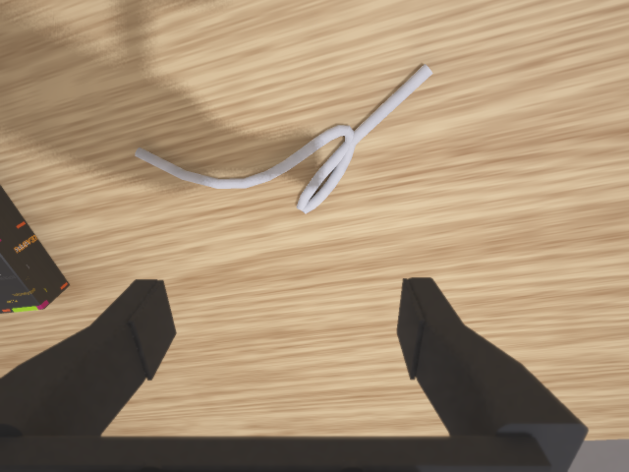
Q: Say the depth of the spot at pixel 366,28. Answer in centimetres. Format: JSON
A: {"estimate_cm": 17.7}
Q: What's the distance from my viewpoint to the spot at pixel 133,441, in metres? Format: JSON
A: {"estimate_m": 0.063}
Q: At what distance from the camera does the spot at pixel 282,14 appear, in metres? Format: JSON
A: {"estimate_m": 0.177}
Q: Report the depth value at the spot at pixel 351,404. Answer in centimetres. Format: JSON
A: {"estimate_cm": 34.1}
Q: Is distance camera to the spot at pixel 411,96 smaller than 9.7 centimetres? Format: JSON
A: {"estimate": false}
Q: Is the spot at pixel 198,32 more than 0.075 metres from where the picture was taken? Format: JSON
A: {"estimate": true}
